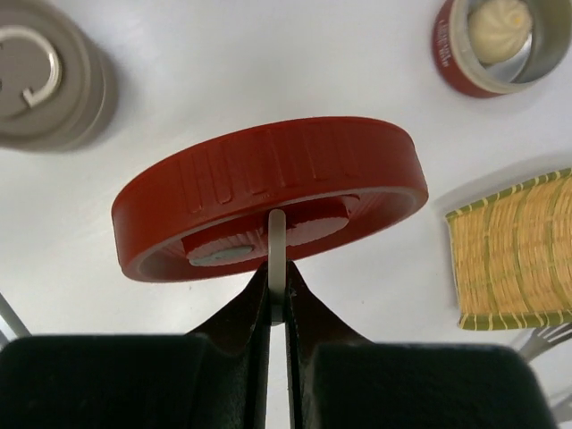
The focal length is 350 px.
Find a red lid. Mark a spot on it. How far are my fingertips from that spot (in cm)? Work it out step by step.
Where the fingertips would meet: pixel (277, 265), depth ≈ 14.9 cm
Red lid: pixel (344, 176), depth ≈ 8.7 cm
Ahead = object depth - fingertip depth = 8.7 - 14.9 = -6.2 cm
Right of the fingertips ≈ 1.8 cm
Down from the fingertips ≈ -3.0 cm
Straight-line distance = √(ahead² + right² + down²) = √((-6.2)² + 1.8² + (-3.0)²) = 7.1 cm
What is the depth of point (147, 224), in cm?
9.2
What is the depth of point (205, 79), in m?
0.331
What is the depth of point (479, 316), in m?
0.368
